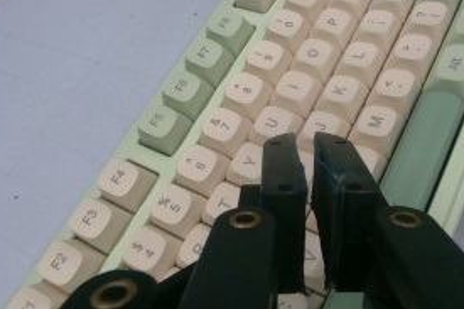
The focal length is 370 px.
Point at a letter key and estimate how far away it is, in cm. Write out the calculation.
Location: (296, 93)
Opposite edges: (279, 85), (314, 102)
Size in pixels = √((314 - 279)² + (102 - 85)²) = 39 px
Physical size ≈ 1.6 cm
Depth = focal length · physical size / size in pixels = 370 · 1.6 / 39 = 15.2 cm
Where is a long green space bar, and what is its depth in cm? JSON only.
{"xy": [419, 152], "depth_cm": 13.1}
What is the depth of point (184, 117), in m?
0.16
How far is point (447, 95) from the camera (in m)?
0.14
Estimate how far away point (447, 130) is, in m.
0.13
